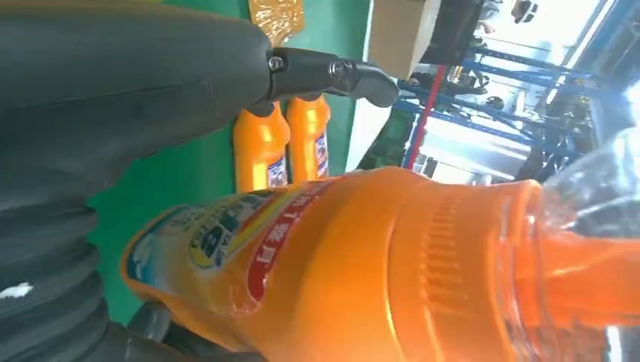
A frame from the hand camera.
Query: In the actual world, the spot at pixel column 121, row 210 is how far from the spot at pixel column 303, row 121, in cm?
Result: 30.9
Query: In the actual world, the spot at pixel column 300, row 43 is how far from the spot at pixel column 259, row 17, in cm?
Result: 13.5
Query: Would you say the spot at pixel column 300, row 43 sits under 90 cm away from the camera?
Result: Yes
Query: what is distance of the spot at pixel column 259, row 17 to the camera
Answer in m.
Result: 0.407
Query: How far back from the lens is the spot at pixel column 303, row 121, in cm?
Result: 54.2
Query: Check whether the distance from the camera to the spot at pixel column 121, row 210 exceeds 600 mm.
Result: No
